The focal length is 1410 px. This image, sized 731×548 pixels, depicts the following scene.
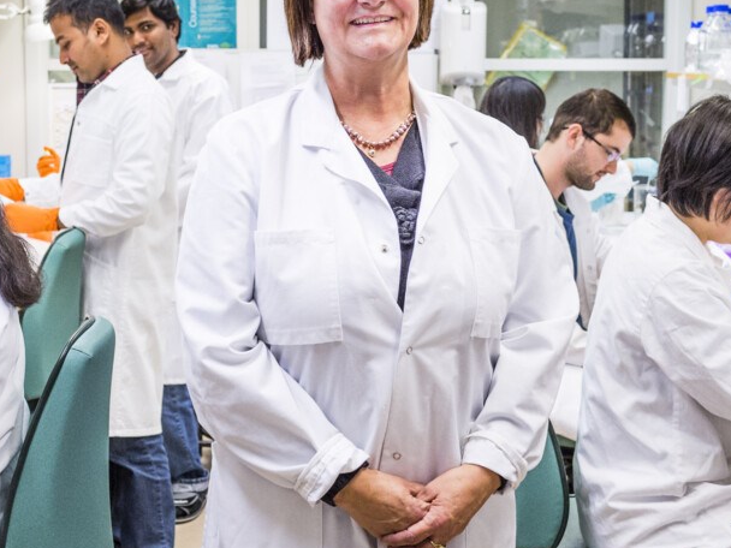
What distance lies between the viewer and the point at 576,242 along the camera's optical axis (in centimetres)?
340

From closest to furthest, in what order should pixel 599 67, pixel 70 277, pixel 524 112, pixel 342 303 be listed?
pixel 342 303 → pixel 70 277 → pixel 524 112 → pixel 599 67

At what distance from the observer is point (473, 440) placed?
5.91 ft

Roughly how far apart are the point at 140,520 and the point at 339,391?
1703 mm

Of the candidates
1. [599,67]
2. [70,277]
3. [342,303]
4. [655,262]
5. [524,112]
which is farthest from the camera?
[599,67]

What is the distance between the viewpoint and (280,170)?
1815 millimetres

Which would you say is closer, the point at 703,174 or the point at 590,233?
the point at 703,174

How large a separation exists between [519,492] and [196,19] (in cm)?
414

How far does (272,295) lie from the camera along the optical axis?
176cm

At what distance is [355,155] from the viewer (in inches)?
71.3

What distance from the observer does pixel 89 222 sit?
3.41 meters

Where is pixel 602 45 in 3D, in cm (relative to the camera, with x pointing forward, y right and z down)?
(614, 101, -98)

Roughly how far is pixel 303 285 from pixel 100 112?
197cm

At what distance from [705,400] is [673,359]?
0.08 m

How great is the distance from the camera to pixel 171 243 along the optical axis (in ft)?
12.0

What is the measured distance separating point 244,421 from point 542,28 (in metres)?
4.64

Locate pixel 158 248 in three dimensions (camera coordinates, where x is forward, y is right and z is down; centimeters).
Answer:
(363, -54, -7)

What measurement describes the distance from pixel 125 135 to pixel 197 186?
5.64 feet

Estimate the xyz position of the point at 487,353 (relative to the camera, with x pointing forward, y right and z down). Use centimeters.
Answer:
(185, 16, 10)

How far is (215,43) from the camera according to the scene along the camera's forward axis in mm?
5983

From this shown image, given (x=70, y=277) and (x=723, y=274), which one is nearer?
(x=723, y=274)

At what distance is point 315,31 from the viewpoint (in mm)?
1918

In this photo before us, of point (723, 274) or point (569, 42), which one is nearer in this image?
point (723, 274)
